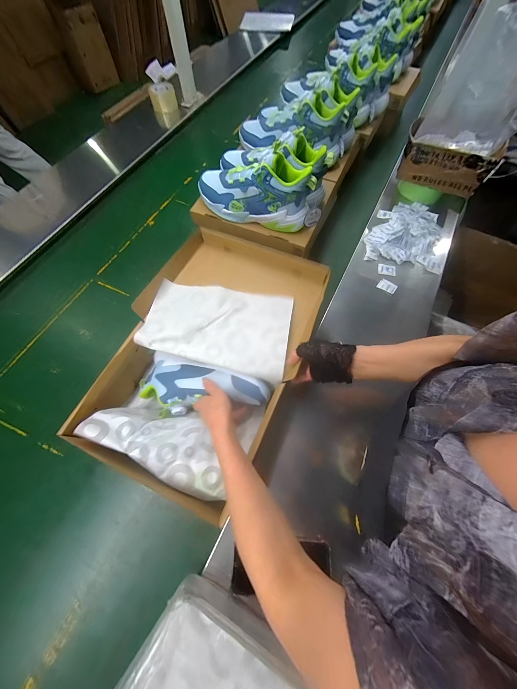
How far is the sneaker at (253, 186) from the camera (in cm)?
56.0
